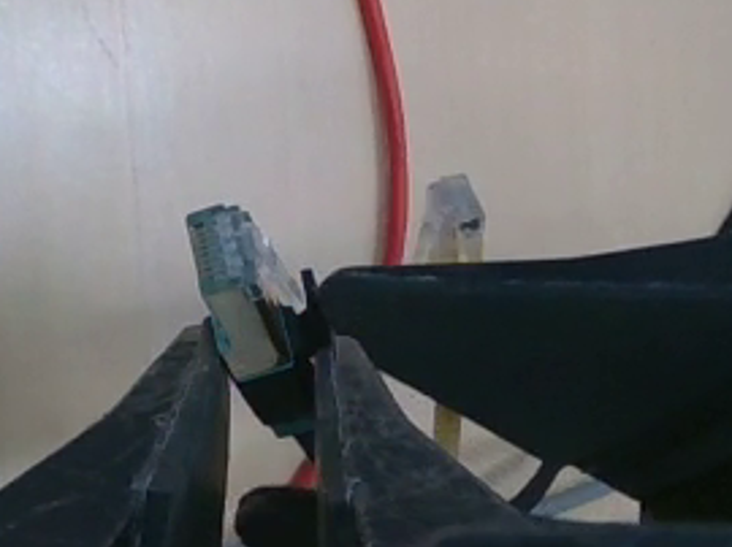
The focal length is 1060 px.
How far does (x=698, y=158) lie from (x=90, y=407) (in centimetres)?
32.0

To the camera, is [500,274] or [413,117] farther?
[413,117]

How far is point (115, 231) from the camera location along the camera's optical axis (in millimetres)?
270

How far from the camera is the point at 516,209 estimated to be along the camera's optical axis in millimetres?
389

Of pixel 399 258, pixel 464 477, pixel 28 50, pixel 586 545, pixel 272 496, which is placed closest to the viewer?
pixel 586 545

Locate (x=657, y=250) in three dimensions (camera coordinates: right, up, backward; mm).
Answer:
(47, 4, -176)

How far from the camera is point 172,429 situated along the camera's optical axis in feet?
0.34

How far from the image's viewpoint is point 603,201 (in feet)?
1.40

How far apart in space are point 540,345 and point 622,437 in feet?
0.09

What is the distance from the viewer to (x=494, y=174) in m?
0.38

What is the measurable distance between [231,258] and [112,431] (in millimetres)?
26

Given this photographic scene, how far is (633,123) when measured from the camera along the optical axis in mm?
444

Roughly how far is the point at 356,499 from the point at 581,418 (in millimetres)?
112

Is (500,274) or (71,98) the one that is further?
(71,98)

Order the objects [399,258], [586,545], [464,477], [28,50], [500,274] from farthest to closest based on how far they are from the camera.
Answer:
[399,258] > [28,50] > [500,274] > [464,477] > [586,545]

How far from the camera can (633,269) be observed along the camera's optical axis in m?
0.17

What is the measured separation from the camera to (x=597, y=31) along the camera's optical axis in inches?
16.73

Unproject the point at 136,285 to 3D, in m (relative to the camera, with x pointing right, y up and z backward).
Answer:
(-0.060, -0.003, -0.275)

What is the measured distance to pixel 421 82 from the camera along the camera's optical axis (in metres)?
0.35

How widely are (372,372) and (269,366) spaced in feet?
0.04

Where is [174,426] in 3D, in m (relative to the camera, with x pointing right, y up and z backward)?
(-0.019, -0.015, -0.105)

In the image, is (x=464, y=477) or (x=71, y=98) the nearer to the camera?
(x=464, y=477)
